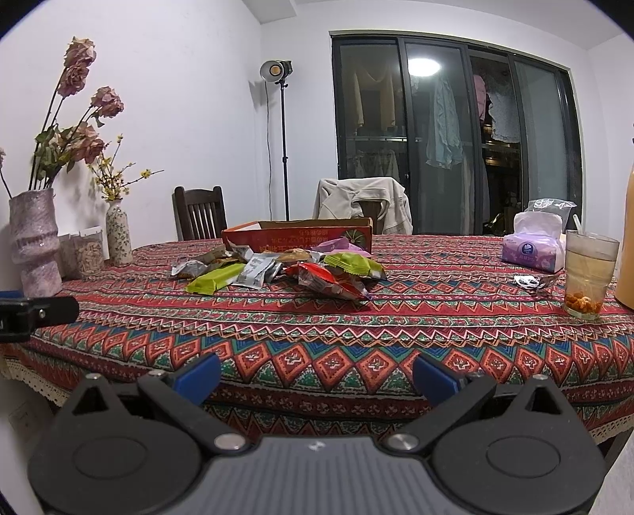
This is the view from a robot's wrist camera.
Depth reading at the spot at pixel (x=468, y=229)? Tell me briefly.
Answer:
Around 2.33 meters.
Camera-wise, the spot at pixel (x=336, y=374) or the spot at pixel (x=294, y=241), which is closer? Tell me briefly.
Answer:
The spot at pixel (x=336, y=374).
Straight-line distance, the spot at pixel (x=441, y=159) to the spot at pixel (x=467, y=295)? Tell me briefly.
Answer:
About 2.53 meters apart.
From where this photo was taken, how far away is the spot at pixel (x=467, y=295)? Tell me briefly.
Answer:
Its depth is about 0.36 meters.
